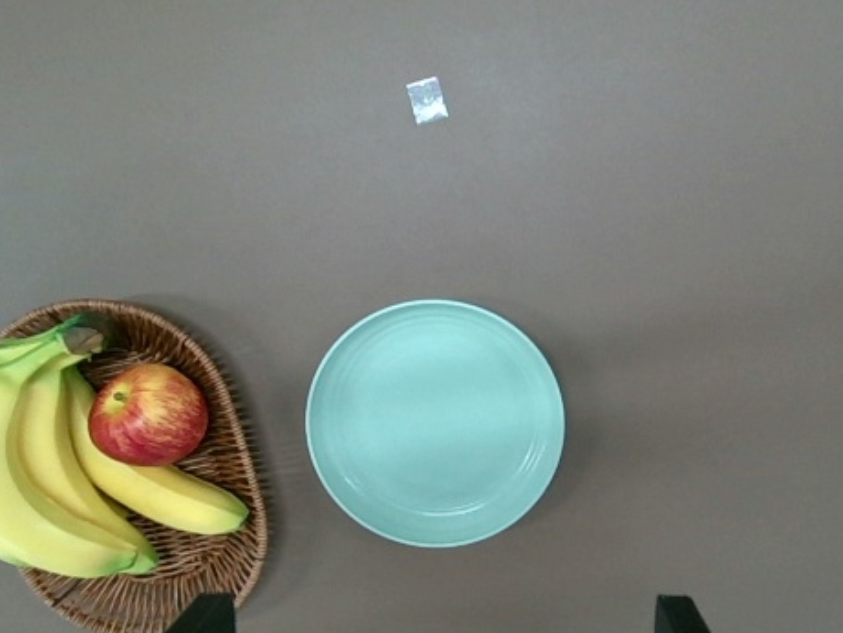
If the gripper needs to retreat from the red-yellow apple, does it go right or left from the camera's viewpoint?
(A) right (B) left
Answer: A
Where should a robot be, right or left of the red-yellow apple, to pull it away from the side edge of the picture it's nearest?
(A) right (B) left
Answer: A
